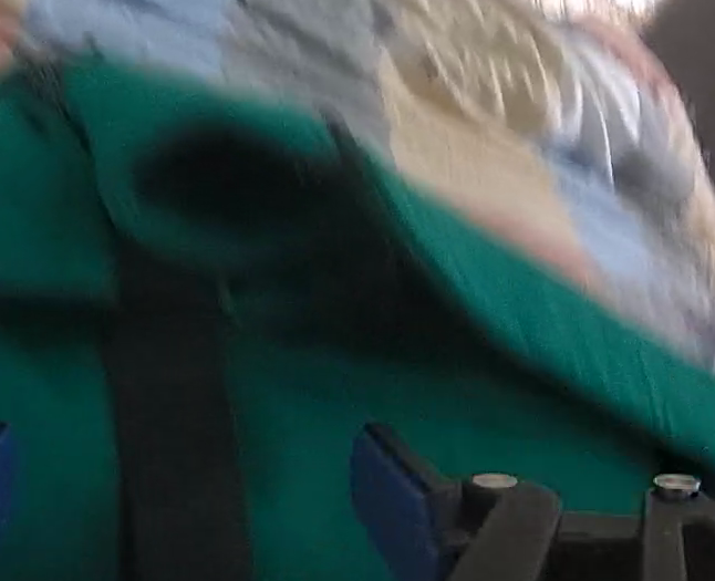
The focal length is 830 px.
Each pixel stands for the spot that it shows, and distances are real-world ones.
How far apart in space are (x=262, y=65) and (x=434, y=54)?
228mm

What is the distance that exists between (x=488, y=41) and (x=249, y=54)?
1.056 ft

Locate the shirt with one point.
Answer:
(300, 329)

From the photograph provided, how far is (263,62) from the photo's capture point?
69.3cm

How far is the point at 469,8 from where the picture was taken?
0.902 meters

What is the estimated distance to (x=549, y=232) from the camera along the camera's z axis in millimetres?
808

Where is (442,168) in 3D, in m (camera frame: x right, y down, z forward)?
(0.079, -0.109, 0.759)

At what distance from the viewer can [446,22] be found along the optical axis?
87.6 cm

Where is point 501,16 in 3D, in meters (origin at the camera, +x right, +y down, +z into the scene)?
(0.174, -0.306, 0.914)

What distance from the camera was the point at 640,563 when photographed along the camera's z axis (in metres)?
0.089

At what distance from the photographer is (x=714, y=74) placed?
167.1 cm

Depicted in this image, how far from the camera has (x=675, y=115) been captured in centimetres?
112.1

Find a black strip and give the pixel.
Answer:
(178, 428)

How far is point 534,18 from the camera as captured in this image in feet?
3.075
